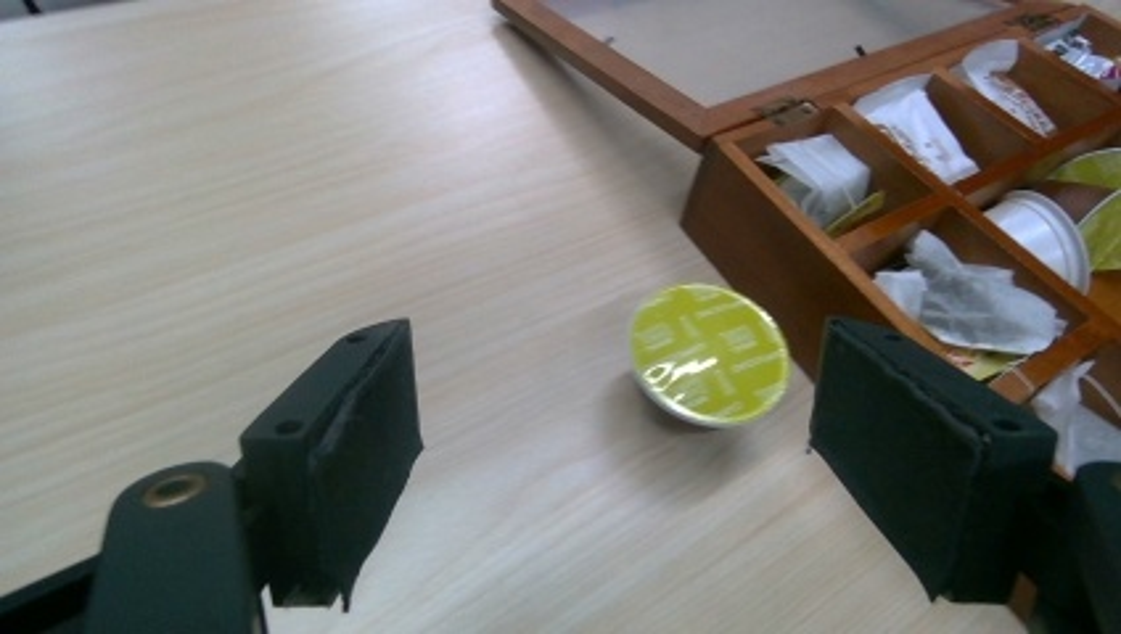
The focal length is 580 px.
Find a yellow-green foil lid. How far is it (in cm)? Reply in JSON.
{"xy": [709, 355], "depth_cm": 19.1}
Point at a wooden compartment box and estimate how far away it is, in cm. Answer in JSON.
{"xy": [738, 210], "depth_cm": 22.4}
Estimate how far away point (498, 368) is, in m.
0.22
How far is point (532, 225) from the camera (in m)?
0.26
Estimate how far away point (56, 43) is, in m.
0.30
